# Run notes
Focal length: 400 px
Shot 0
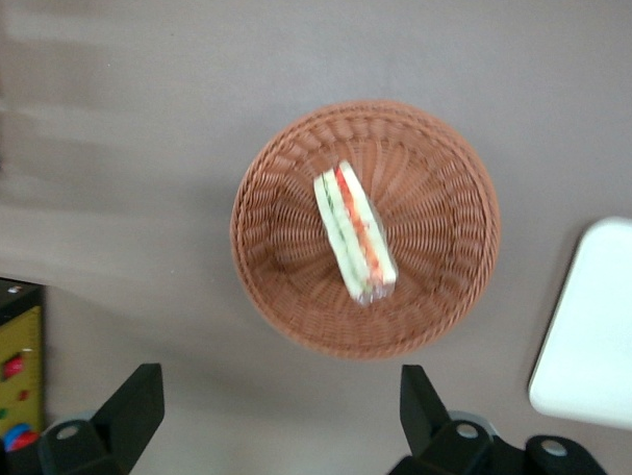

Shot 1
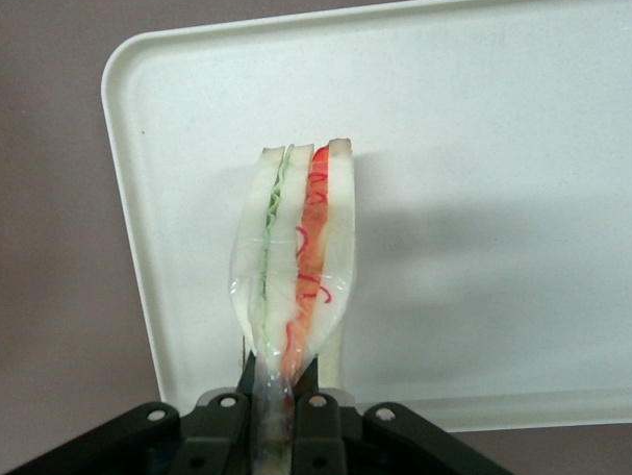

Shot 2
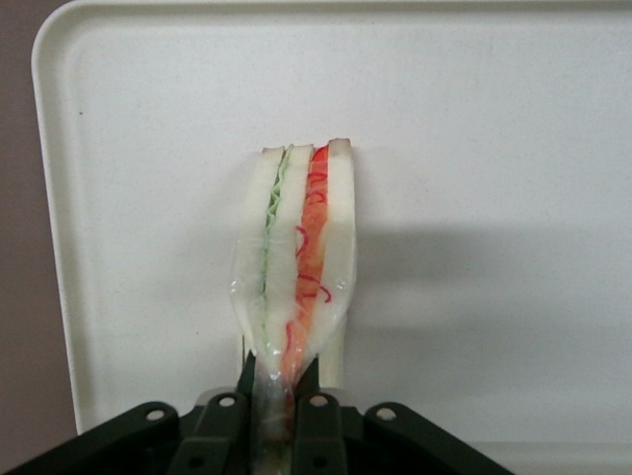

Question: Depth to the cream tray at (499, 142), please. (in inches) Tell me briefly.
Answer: Somewhere near 8.5 inches.

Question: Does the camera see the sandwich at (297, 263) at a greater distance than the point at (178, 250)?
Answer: No.

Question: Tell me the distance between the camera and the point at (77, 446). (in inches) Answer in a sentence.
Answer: Its depth is about 3.8 inches.

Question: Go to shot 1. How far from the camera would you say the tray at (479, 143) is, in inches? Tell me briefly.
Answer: Maybe 9.5 inches.

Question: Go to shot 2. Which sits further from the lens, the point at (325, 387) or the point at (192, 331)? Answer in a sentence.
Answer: I think the point at (192, 331).

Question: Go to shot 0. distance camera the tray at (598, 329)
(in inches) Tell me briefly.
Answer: Maybe 20.2 inches.

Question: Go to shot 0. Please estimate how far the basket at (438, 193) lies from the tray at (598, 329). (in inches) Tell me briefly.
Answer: ~11.1 inches

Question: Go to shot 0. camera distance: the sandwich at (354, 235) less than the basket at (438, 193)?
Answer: Yes.

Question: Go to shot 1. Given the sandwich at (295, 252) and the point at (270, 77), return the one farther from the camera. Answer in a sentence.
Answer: The point at (270, 77) is more distant.

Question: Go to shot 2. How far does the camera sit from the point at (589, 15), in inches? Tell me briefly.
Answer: Close to 8.1 inches.

